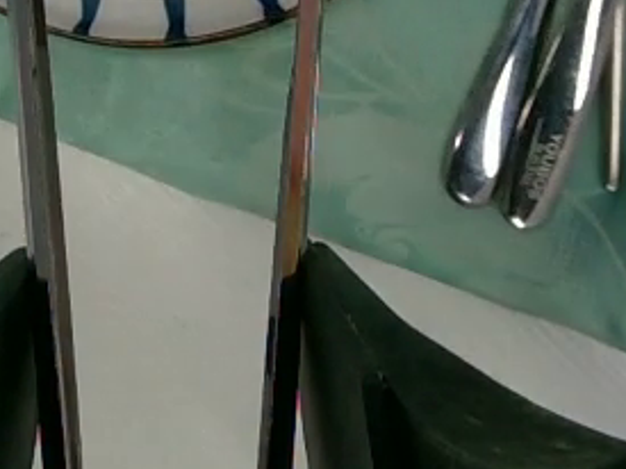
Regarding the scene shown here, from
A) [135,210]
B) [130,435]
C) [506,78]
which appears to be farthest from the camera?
[130,435]

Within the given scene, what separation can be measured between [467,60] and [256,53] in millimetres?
58

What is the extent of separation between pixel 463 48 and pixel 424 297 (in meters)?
0.07

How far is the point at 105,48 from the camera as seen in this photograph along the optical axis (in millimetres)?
257

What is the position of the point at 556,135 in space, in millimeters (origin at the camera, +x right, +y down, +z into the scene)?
(63, -26, 242)

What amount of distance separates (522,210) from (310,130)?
2.40 inches

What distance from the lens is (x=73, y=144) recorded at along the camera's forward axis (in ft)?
0.88

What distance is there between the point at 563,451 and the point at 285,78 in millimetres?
194

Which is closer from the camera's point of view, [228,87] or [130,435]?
[228,87]

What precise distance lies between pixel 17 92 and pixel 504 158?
14.2cm

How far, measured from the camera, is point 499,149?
0.25 m

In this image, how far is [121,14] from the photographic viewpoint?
0.813 feet

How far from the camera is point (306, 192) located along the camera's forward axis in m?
0.26

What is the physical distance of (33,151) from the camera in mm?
270

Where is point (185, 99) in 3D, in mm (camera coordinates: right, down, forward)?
(-37, -39, 258)

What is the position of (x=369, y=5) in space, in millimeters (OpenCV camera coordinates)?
(15, -62, 244)

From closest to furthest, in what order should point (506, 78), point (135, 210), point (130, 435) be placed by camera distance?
point (506, 78), point (135, 210), point (130, 435)

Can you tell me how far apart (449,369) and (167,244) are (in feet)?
0.62

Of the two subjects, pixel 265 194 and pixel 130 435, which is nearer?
pixel 265 194

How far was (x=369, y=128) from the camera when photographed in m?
0.25

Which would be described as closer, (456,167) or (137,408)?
(456,167)

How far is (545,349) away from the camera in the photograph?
26.7cm

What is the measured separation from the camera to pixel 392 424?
0.262ft
